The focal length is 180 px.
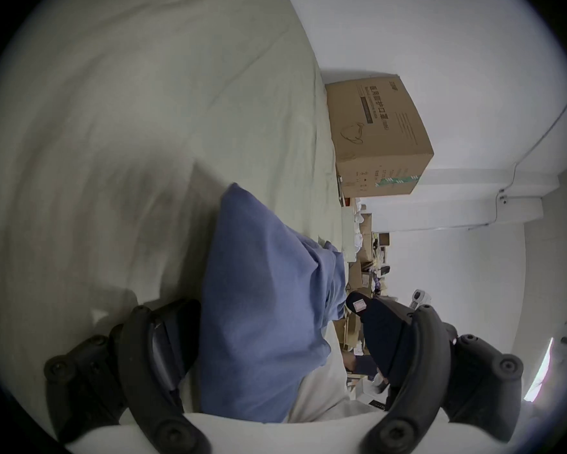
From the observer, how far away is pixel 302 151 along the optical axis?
10.97 inches

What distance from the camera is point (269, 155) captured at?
17.2 centimetres

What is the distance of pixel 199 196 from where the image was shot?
0.300 feet

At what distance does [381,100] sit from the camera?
29.47 inches

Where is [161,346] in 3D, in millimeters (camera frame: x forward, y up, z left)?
(49, -45, 46)

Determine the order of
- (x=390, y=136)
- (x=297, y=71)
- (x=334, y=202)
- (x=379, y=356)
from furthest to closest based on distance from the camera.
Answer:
(x=390, y=136) > (x=334, y=202) > (x=297, y=71) > (x=379, y=356)

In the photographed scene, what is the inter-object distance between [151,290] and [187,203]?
1.79 inches

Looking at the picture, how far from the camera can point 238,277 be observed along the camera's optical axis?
2.91 inches

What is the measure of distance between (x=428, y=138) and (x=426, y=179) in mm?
1765

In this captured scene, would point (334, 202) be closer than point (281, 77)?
No

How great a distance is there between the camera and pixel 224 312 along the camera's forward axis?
0.070 meters

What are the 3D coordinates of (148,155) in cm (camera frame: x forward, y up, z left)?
(6.1, 3.0, 5.8)

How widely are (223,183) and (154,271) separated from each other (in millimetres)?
67

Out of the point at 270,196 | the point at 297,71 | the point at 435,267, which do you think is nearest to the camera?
the point at 270,196

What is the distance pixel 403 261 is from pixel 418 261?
336 millimetres

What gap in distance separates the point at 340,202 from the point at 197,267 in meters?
0.826

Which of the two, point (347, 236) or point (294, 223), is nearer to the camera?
point (294, 223)

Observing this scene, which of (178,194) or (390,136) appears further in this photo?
(390,136)

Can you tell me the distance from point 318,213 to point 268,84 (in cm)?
25.0

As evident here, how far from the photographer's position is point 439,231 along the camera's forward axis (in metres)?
2.825

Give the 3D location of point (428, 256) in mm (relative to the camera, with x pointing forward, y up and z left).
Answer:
(2853, -600, -2863)

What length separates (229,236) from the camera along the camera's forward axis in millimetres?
76

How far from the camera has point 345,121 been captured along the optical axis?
81.0cm
